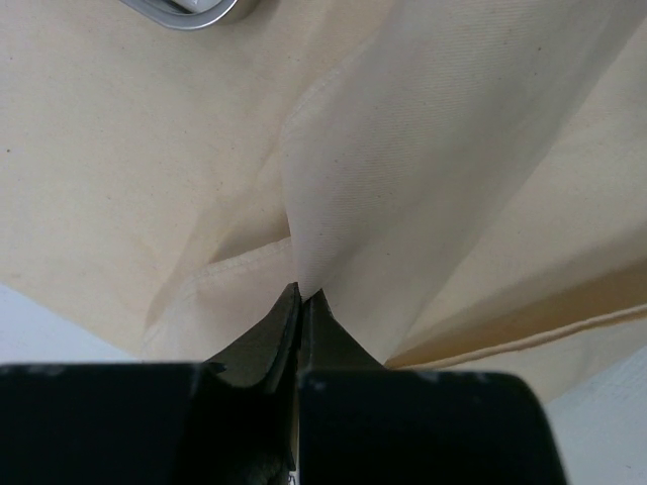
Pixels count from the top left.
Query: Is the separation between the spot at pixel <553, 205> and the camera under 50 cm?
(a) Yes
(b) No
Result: a
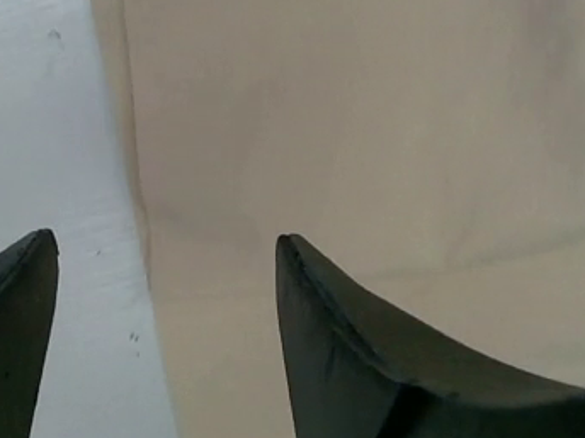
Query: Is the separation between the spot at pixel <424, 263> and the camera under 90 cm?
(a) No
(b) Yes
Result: b
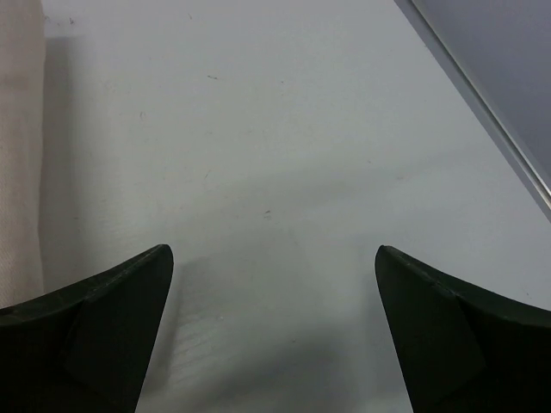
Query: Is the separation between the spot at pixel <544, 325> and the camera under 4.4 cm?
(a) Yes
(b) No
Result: b
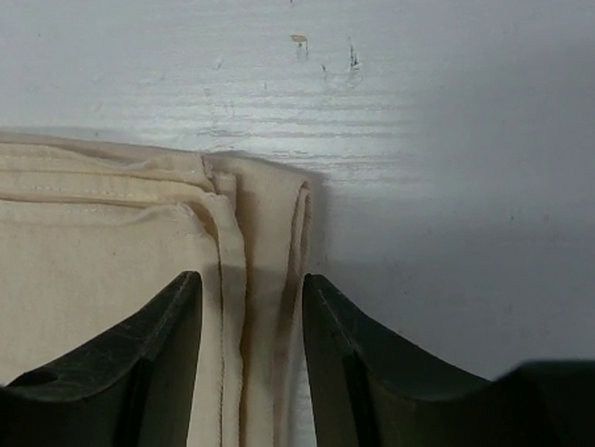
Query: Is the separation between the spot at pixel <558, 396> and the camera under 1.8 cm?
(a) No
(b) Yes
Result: a
